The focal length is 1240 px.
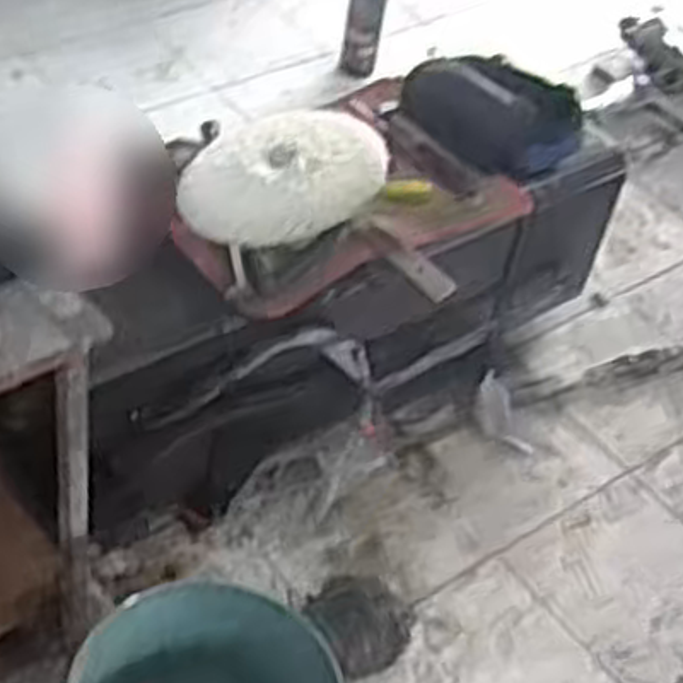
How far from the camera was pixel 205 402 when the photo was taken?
5.680ft

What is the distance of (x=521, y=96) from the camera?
7.005 ft

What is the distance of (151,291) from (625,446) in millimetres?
1032

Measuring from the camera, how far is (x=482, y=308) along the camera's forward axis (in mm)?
2178

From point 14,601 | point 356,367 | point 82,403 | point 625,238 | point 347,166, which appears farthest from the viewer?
point 625,238

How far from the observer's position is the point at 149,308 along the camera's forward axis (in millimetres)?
1643

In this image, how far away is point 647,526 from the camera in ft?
6.96

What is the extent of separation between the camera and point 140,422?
1658 mm

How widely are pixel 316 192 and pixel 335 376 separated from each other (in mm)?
458

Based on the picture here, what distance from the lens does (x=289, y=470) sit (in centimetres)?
196.1

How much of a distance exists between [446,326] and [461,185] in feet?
0.82

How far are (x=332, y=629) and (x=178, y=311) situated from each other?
543 millimetres

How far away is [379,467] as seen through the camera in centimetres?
210.1

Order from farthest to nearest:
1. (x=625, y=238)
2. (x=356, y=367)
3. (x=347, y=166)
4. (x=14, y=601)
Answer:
(x=625, y=238) > (x=356, y=367) > (x=14, y=601) > (x=347, y=166)

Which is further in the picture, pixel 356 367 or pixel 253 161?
pixel 356 367

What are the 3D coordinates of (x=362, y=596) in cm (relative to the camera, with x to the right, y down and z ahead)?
(3.2, 38.7, 189.3)

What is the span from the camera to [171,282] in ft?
5.53

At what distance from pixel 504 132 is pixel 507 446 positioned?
554 millimetres

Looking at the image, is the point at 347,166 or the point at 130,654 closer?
the point at 130,654

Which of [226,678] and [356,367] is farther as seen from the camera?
[356,367]

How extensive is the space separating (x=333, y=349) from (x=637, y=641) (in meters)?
0.65

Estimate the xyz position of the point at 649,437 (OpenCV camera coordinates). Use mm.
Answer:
(566, 177, 2312)

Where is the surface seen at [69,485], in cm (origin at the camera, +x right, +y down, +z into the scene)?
(-31.9, 16.9, 143.9)
